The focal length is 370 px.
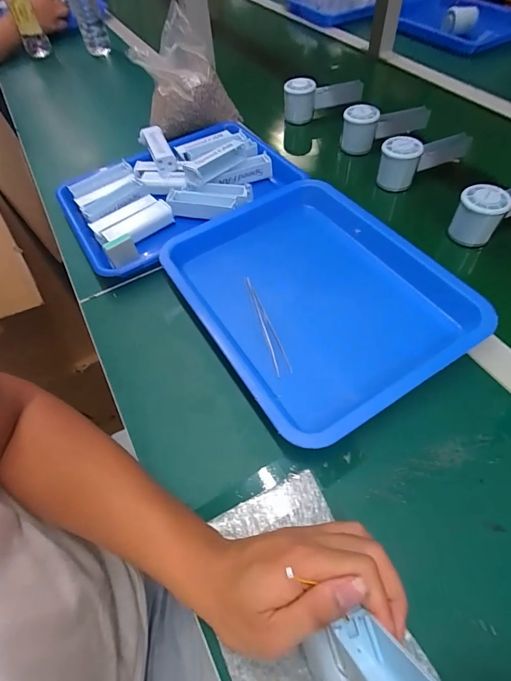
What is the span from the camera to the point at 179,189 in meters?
0.551

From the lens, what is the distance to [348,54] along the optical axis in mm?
994

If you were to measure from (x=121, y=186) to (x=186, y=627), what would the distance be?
59.4cm

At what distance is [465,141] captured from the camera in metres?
0.564

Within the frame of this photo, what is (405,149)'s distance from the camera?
534 millimetres

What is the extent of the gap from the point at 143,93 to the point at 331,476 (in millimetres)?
1066

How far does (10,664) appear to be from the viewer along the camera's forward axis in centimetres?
21.2

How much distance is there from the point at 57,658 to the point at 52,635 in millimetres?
14

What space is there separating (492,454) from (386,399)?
0.107 metres

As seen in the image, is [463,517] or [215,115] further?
[215,115]

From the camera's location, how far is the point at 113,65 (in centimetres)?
100.1

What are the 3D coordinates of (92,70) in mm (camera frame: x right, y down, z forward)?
(-453, -751, 1021)

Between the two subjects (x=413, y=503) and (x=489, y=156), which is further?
(x=489, y=156)

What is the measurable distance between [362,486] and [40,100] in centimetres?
135.9

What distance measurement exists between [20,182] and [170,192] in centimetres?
40.1

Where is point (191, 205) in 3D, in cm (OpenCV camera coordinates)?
(-9.2, -19.4, 53.1)

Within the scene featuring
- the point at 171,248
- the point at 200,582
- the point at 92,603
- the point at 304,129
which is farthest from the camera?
the point at 304,129

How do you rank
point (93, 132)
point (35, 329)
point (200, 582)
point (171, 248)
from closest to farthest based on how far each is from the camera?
point (200, 582)
point (171, 248)
point (35, 329)
point (93, 132)

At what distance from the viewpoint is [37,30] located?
1.017 metres

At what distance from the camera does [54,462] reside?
0.966ft

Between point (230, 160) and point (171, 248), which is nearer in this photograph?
point (171, 248)

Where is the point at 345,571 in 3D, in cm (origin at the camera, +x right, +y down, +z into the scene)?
(5.4, 13.9, 22.1)

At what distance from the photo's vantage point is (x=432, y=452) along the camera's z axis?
0.335m
